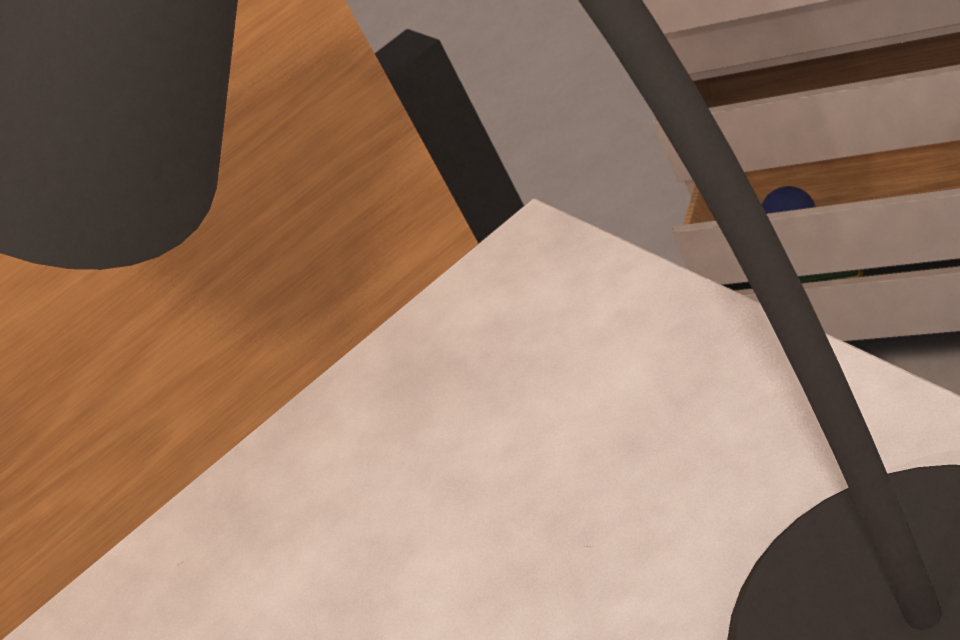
Q1. i need the depth for point (661,53)
A) 340 millimeters B) 523 millimeters
A1. A)

Q2. How much distance separates the camera from point (773,620)?
A) 1502 millimeters B) 861 millimeters C) 494 millimeters
A2. C)

Q3. Depth reading at point (231,30)?
A) 360 millimeters B) 193 millimeters
A3. A)

Q4. Check whether point (841,404) lies at a greater depth than point (138,110).
A) No B) Yes
A4. B)

Q5. How far is point (231,30) located from point (757,582)?
A) 144 millimeters B) 512 millimeters C) 271 millimeters
A5. C)

